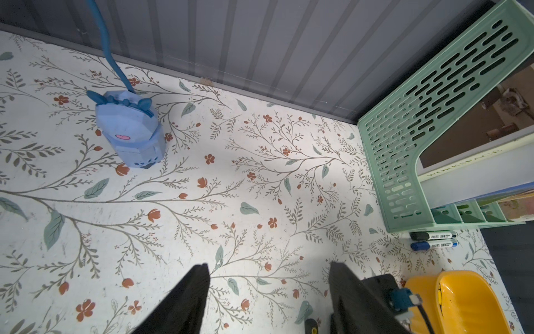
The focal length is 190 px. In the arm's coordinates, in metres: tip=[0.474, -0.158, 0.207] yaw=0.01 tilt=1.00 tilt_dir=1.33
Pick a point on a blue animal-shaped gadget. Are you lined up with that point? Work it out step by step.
Blue animal-shaped gadget: at (126, 115)
Spot straight below the gripper: (217, 272)
Offset right in the image ≈ -0.118 m
Offset up in the image ≈ 0.132 m
Image right, in the arm's axes = (cos(yaw), sin(yaw)) = (cos(0.01), sin(0.01)) = (1.000, 0.010)
Image up, in the arm's axes = (-sin(yaw), cos(yaw)) = (-0.010, 1.000)
Move = offset right × image right + offset up × image up = -0.118 × (1.000, 0.010) + 0.132 × (-0.010, 1.000) = (-0.119, 0.131) m
Goal = tip + move = (0.474, -0.158) + (-0.119, 0.131) = (0.355, -0.027) m
Length of the move = √((-0.119)² + 0.131²) = 0.177 m
Lined up (within 0.02 m)? 0.177 ≥ 0.02, so no
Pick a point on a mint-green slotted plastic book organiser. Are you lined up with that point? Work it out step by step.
Mint-green slotted plastic book organiser: at (420, 110)
Spot straight below the gripper: (217, 272)
Offset right in the image ≈ 0.313 m
Offset up in the image ≈ 0.240 m
Image right, in the arm's axes = (cos(yaw), sin(yaw)) = (cos(0.01), sin(0.01)) = (1.000, 0.010)
Image up, in the arm's axes = (-sin(yaw), cos(yaw)) = (-0.010, 1.000)
Move = offset right × image right + offset up × image up = 0.313 × (1.000, 0.010) + 0.240 × (-0.010, 1.000) = (0.311, 0.243) m
Goal = tip + move = (0.474, -0.158) + (0.311, 0.243) = (0.785, 0.085) m
Length of the move = √(0.311² + 0.243²) = 0.395 m
Lined up (within 0.02 m)? 0.395 ≥ 0.02, so no
